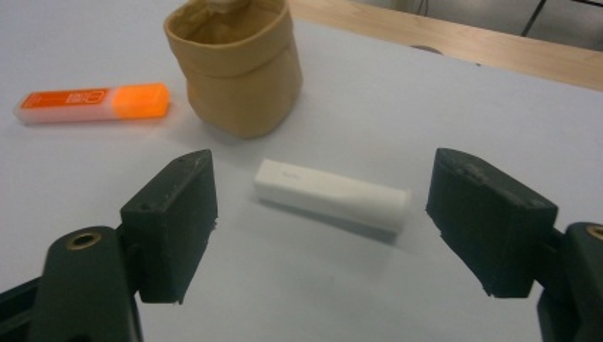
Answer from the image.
Query: Which is the more faraway one, the tan cup at (x=235, y=66) or the surface at (x=171, y=134)?
Result: That's the surface at (x=171, y=134).
Query: Which is farther out, the white stick at (x=332, y=194) or the surface at (x=23, y=193)?
Result: My answer is the surface at (x=23, y=193).
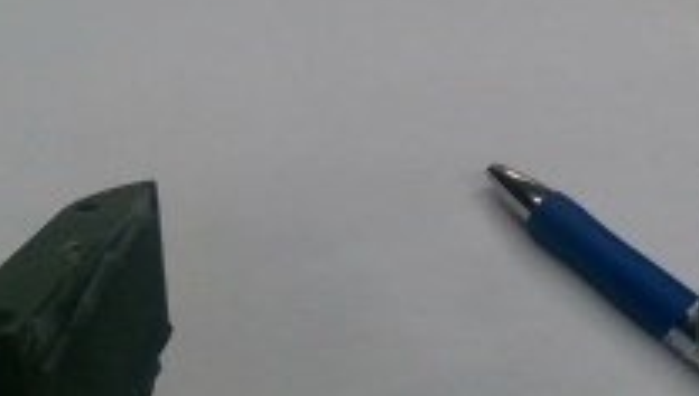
Query: Which is the more faraway one, the surface at (x=499, y=317) or the surface at (x=119, y=236)?
Result: That's the surface at (x=499, y=317).
Query: Which is farther out, the surface at (x=263, y=256) or the surface at (x=415, y=78)?
Result: My answer is the surface at (x=415, y=78).
